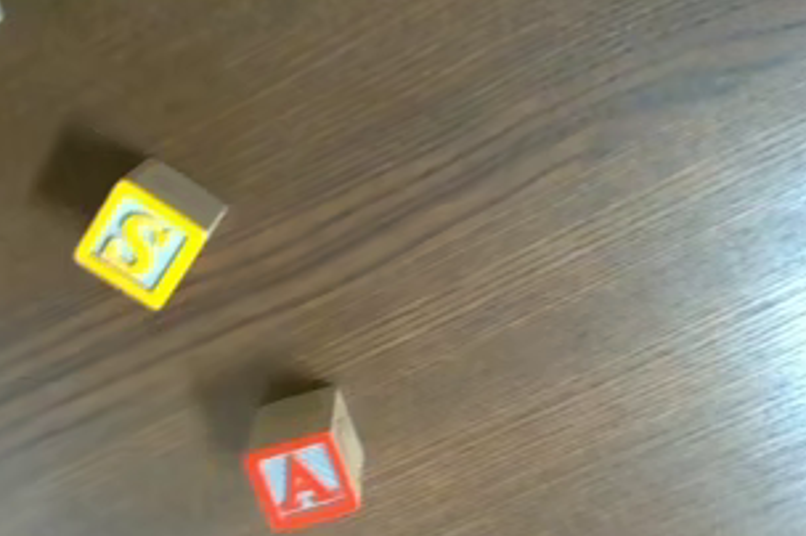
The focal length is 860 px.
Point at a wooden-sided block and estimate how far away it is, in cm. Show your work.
Position in the image: (160, 213)
Opposite edges: (115, 284), (184, 177)
Apparent size = √((184 − 115)² + (284 − 177)²) = 127 px
Actual size ≈ 3.9 cm
Depth = focal length × actual size / apparent size = 860 × 3.9 / 127 = 26.4 cm
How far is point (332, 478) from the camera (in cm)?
27.2
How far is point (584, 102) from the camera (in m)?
0.27
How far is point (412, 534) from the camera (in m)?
0.31
